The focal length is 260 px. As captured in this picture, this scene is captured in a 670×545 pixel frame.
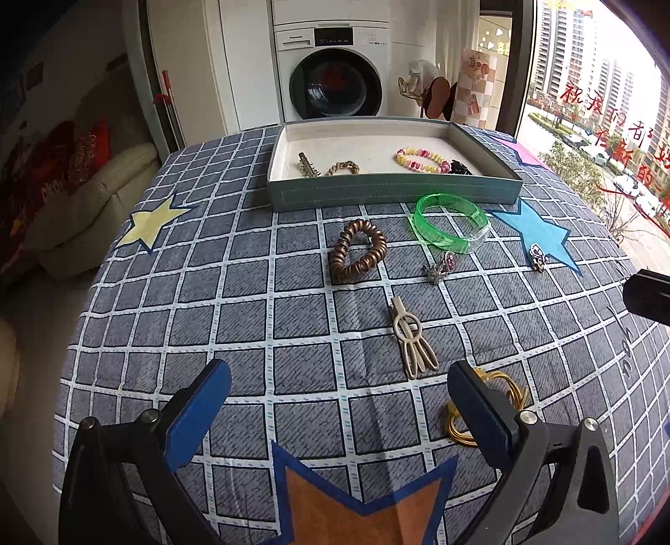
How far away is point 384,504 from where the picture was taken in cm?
10.0

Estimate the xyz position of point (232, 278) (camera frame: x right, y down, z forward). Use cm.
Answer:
(-8.6, -0.6, 19.7)

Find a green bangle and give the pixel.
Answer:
[452,224]

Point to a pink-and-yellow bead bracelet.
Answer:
(422, 159)

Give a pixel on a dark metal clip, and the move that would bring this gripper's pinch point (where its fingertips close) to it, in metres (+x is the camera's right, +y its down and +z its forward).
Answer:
(308, 164), offset (-0.036, -0.185, 0.161)

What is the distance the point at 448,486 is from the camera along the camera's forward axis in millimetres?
102

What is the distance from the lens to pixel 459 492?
0.098 m

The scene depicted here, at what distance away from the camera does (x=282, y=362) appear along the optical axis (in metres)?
0.154

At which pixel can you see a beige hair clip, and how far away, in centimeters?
(413, 344), 15.5 centimeters

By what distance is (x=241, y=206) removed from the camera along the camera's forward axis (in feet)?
0.856

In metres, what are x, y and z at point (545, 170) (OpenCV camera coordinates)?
(0.407, -0.228, 0.346)

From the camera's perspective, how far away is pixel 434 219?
0.234 meters

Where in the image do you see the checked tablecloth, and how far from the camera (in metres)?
(251, 302), 0.183 metres

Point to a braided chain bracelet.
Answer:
(346, 164)

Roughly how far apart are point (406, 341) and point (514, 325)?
0.295ft

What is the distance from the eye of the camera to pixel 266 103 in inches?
44.05

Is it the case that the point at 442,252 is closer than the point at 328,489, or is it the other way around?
the point at 328,489

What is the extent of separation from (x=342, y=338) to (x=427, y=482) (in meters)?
0.104

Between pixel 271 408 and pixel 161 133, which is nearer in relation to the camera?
pixel 271 408

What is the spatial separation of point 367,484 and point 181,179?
17.16 inches

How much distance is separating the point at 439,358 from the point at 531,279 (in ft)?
0.420

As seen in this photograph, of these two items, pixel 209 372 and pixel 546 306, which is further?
pixel 546 306

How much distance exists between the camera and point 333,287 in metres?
0.188
